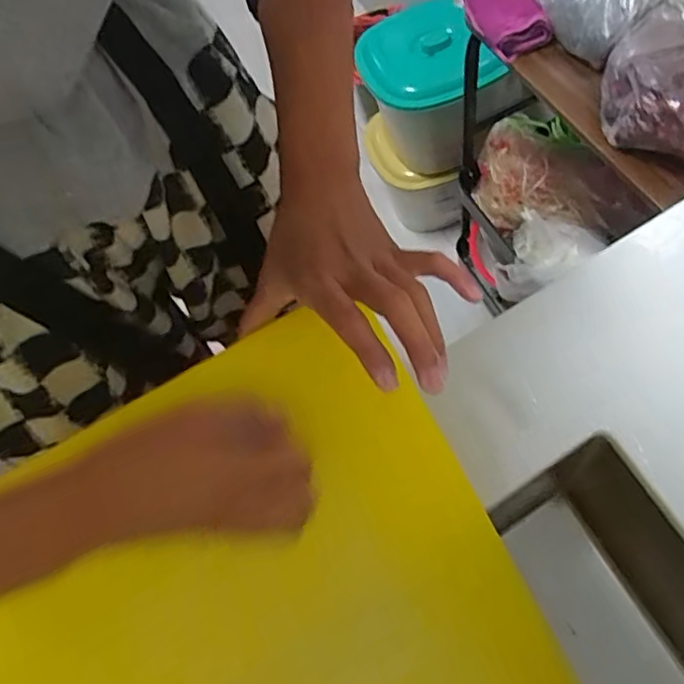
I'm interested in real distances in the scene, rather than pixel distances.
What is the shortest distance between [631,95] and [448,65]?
531 mm

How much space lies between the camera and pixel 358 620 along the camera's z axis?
0.442m

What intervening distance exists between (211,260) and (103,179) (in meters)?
0.171

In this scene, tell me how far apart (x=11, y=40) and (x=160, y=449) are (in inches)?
8.06

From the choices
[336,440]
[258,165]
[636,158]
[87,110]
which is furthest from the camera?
[636,158]

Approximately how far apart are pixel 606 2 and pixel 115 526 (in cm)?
64.1

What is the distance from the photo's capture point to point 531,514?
0.633 m

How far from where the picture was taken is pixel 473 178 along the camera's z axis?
97.5cm

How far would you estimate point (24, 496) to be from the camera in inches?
12.79

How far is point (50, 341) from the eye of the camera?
47.3cm

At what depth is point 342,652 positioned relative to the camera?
0.443 m

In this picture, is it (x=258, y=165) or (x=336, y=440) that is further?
(x=258, y=165)

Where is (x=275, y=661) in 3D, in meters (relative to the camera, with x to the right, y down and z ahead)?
(-0.037, 0.201, 0.434)

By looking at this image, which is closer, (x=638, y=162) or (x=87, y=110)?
(x=87, y=110)

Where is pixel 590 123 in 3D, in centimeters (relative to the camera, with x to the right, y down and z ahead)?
(27.3, -24.0, 59.4)

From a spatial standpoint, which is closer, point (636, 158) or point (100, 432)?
point (100, 432)

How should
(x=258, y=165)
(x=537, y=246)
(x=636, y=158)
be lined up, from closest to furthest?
1. (x=258, y=165)
2. (x=636, y=158)
3. (x=537, y=246)

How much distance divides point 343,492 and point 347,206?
0.195 m

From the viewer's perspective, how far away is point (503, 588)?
0.438 meters

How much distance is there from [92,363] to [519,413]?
0.341 m

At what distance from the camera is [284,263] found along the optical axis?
363mm

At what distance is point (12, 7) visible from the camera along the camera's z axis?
231 millimetres

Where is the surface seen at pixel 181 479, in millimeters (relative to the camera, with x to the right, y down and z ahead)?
(-80, 68, 342)
